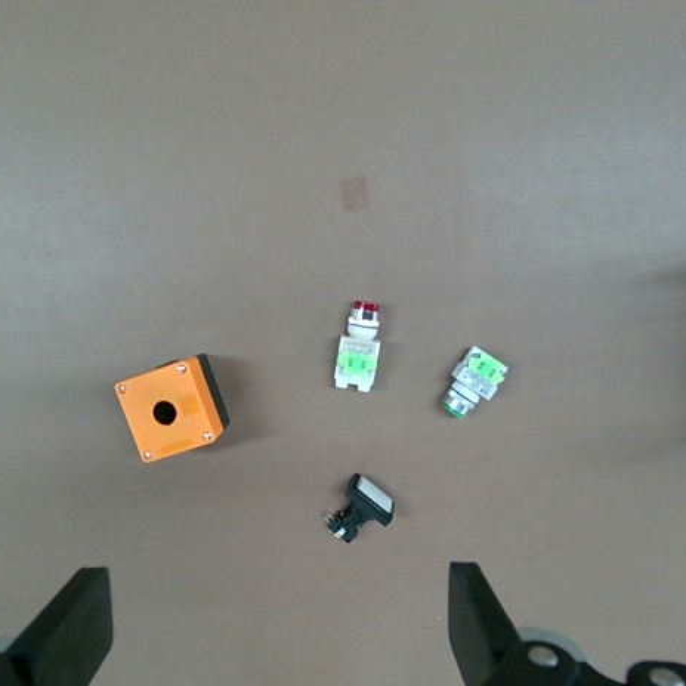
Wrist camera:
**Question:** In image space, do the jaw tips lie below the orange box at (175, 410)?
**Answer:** yes

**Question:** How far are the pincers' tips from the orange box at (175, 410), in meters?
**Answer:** 0.377

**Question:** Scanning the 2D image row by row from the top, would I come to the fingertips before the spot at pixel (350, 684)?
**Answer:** yes

